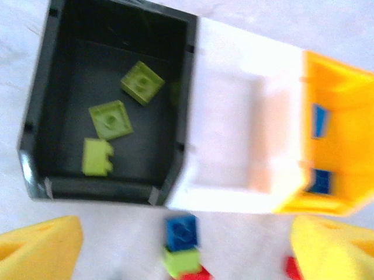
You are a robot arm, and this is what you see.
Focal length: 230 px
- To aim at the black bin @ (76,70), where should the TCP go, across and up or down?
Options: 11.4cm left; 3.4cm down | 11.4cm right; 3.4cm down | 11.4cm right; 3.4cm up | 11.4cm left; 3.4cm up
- 11.4cm left; 3.4cm up
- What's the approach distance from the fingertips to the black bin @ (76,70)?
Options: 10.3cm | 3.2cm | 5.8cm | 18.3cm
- 18.3cm
